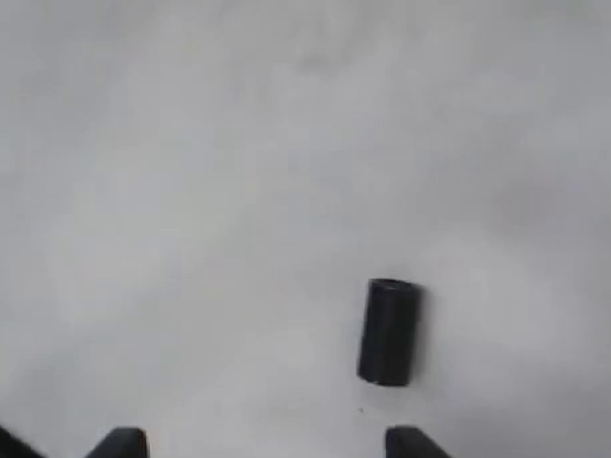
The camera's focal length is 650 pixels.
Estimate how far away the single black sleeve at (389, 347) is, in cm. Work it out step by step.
Actual span ≈ 3.7 cm
Edge pixels: (384, 386), (398, 280)
Apparent span = sqrt((398 - 384)^2 + (386 - 280)^2) = 107 px
Depth = focal length * actual span / apparent span = 650 * 3.7 / 107 = 22.5 cm
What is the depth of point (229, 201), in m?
0.242
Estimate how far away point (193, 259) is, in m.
0.248
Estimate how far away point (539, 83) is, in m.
0.212
